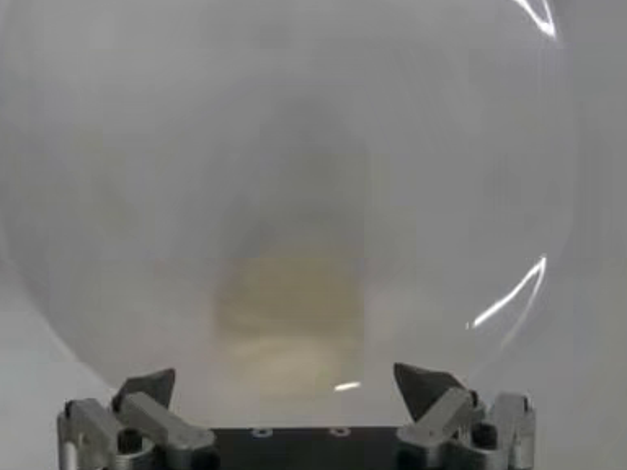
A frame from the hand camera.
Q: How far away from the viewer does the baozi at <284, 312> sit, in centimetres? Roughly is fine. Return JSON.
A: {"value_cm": 30}
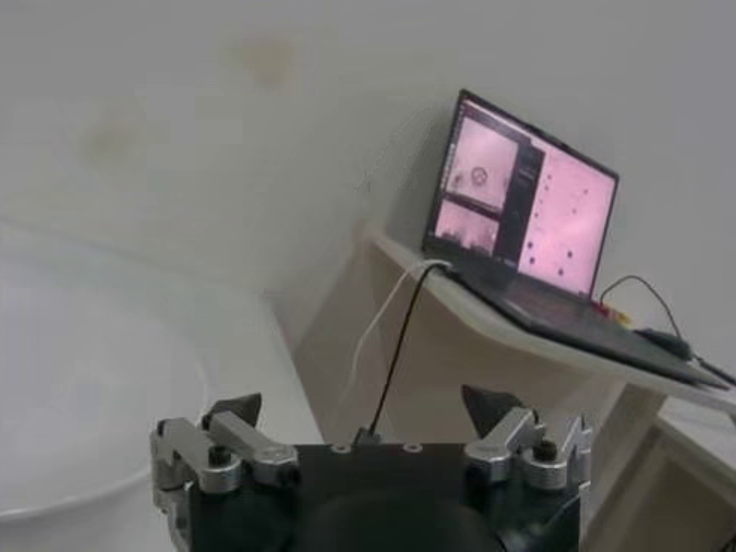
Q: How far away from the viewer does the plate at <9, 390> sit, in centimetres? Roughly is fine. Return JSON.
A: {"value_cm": 34}
